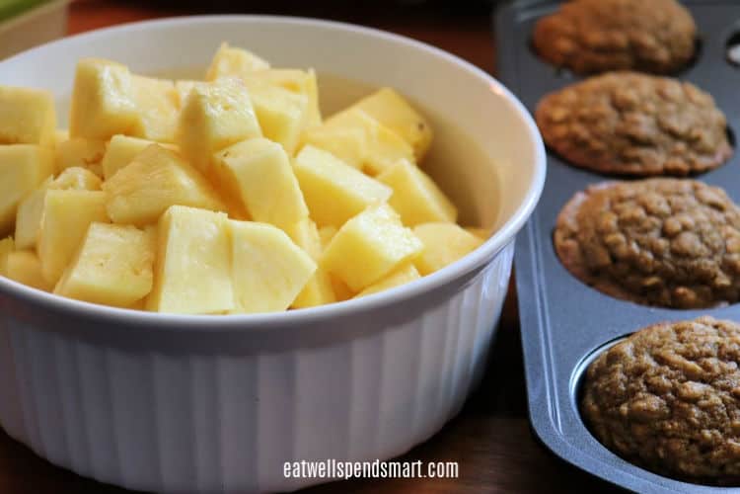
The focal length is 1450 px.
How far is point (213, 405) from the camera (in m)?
0.399
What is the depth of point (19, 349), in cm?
40.7
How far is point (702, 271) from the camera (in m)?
0.477
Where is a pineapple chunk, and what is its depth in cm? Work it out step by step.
Pixel: (156, 188)
Opposite edges: (106, 194), (207, 182)
Span in pixels = √((207 - 106)² + (194 - 182)²) = 102 px
Physical span ≈ 3.0 cm
Depth = focal length × physical span / span in pixels = 1450 × 3.0 / 102 = 42.6 cm
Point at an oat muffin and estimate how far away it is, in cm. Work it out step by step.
Pixel: (635, 125)
Opposite edges: (535, 116), (726, 133)
Span in pixels = √((726 - 535)² + (133 - 116)²) = 192 px
Physical span ≈ 7.3 cm
Depth = focal length × physical span / span in pixels = 1450 × 7.3 / 192 = 55.1 cm
